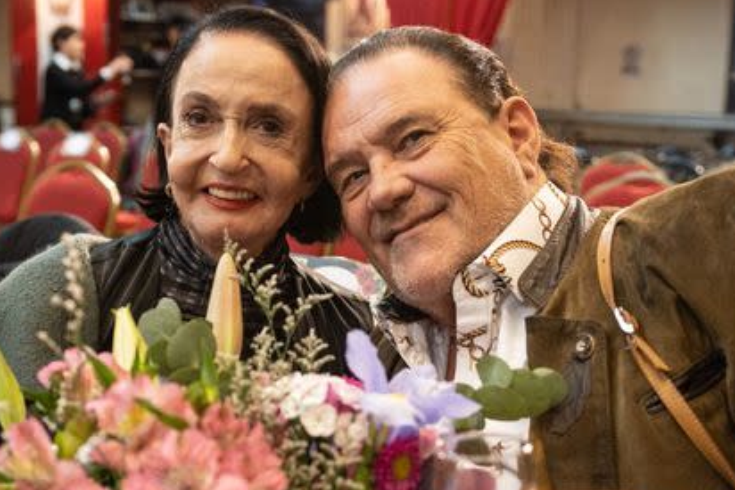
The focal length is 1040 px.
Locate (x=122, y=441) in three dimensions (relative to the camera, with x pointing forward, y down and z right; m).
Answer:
(0.65, 0.13, -0.16)

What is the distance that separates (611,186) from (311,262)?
8.06 feet

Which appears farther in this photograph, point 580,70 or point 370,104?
point 580,70

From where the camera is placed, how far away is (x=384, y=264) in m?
1.29

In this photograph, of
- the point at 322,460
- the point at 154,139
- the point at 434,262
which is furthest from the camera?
the point at 154,139

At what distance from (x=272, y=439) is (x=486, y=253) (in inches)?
21.8

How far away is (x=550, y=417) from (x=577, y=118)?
11.1m

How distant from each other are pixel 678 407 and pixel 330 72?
0.68 m

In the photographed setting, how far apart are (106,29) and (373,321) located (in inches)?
491

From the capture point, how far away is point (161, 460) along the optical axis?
606mm

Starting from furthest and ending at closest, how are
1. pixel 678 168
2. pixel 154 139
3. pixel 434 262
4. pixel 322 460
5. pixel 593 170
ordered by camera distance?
pixel 678 168
pixel 593 170
pixel 154 139
pixel 434 262
pixel 322 460

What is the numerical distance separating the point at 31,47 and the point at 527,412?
13212 mm

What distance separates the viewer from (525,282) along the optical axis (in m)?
1.19

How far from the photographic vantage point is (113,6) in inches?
521

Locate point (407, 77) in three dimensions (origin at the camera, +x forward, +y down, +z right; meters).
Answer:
(1.26, -0.20, 0.05)

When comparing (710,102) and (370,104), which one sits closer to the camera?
(370,104)

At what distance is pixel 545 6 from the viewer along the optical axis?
12009 millimetres

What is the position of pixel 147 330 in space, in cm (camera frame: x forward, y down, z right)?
(78, 6, -17)

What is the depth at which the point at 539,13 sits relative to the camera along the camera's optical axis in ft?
39.6

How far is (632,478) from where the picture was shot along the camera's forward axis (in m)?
1.01

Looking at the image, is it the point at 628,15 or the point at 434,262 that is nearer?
the point at 434,262

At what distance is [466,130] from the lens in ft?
4.17

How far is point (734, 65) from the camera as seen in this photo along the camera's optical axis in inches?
440
